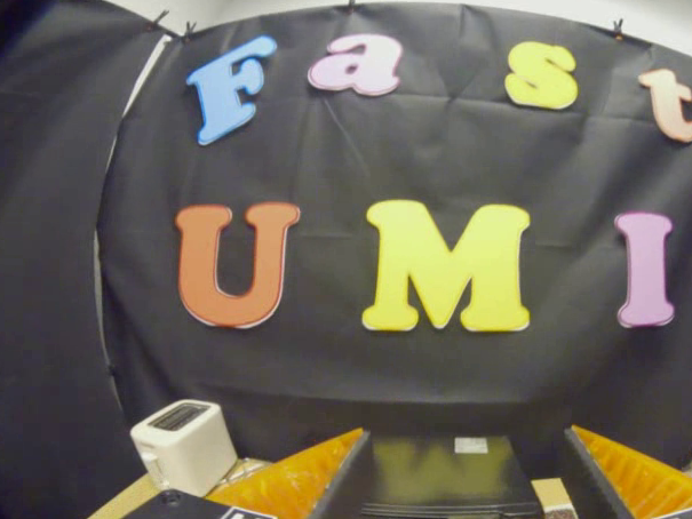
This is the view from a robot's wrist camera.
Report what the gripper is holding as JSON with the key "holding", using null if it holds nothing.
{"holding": null}
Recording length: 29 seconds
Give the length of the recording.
29 seconds
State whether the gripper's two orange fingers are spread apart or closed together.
The two orange fingers are spread apart.
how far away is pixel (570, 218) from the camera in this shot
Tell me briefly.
Somewhere near 696 mm.
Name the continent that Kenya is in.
Kenya is in Africa.
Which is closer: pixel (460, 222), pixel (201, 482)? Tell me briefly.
Pixel (201, 482), I think.
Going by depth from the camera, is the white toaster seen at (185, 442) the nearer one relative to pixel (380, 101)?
yes
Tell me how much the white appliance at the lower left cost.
Can't tell from the photo
